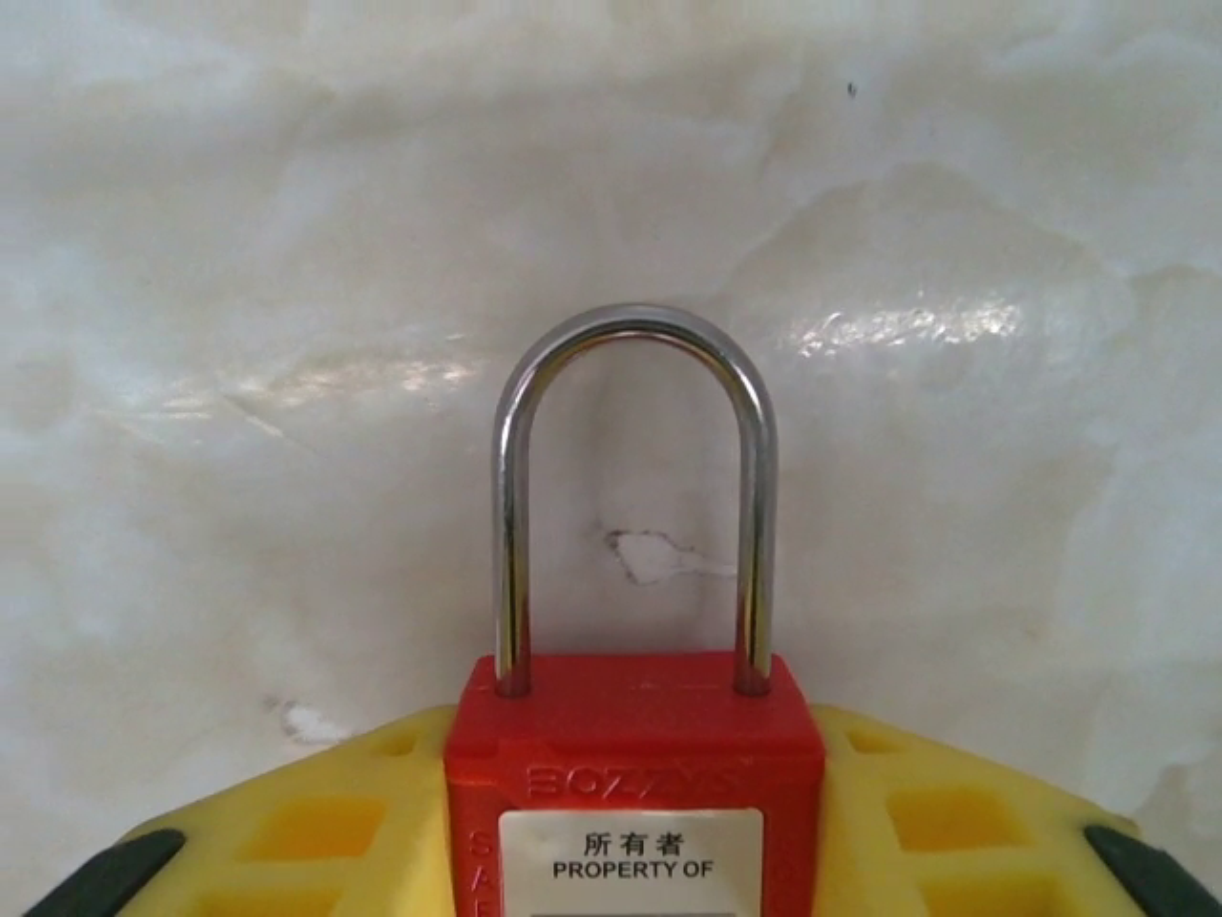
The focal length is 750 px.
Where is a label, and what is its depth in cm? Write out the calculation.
Location: (569, 864)
Endpoints: (503, 863), (760, 863)
Apparent span = 760 - 503 = 257 px
Actual span ≈ 2.7 cm
Distance = focal length × actual span / apparent span = 750 × 2.7 / 257 = 7.9 cm
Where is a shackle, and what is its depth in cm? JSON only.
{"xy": [673, 325], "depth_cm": 7.9}
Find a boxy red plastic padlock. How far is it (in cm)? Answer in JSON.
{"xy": [625, 784], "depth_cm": 7.5}
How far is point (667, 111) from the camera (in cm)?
8.5
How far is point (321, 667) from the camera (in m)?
0.100
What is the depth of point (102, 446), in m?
0.095
